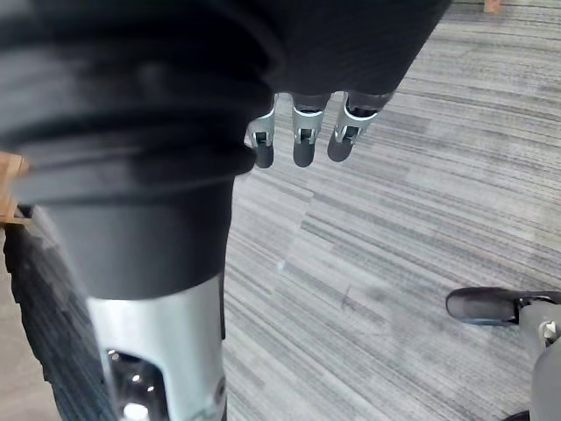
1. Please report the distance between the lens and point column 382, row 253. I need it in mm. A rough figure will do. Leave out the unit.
590
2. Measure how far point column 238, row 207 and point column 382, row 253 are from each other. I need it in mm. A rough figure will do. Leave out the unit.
439
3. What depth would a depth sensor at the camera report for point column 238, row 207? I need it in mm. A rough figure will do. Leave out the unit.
828
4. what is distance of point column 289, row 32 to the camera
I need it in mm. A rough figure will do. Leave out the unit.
62
